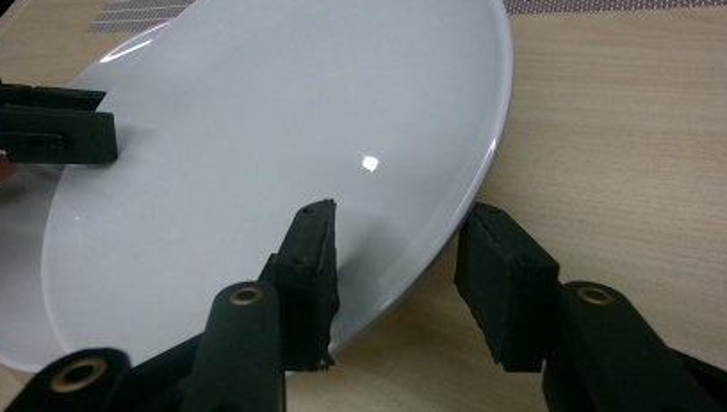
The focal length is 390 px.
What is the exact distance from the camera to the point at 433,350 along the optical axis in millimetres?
128

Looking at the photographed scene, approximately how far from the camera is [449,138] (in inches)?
4.19

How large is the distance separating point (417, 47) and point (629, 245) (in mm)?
95

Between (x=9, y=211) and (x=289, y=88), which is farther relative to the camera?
(x=9, y=211)

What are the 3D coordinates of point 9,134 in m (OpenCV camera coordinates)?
(-0.146, -0.029, 0.159)

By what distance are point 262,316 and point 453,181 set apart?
0.191 feet

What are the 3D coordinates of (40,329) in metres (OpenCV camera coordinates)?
(-0.131, 0.050, 0.156)

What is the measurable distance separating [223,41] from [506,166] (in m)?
0.147

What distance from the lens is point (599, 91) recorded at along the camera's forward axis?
0.150 m

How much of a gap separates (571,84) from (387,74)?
0.253 ft

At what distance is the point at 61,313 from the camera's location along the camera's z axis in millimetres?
144

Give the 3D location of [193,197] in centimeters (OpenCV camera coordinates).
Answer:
(-7.2, -0.4, 16.3)

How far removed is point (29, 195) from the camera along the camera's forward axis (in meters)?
0.204

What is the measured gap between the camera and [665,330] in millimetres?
111

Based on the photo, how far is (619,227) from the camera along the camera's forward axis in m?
0.127

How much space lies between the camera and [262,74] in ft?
0.579

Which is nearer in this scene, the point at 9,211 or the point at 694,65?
the point at 694,65

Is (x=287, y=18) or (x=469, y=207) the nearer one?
(x=469, y=207)

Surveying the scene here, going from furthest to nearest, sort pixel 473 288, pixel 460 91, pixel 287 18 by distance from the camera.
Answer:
pixel 287 18 > pixel 460 91 > pixel 473 288

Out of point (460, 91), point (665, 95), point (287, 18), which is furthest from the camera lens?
point (287, 18)

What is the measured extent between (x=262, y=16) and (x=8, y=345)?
0.174 meters

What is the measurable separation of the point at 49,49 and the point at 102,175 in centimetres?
26.1

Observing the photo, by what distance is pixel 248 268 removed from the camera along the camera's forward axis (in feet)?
0.400
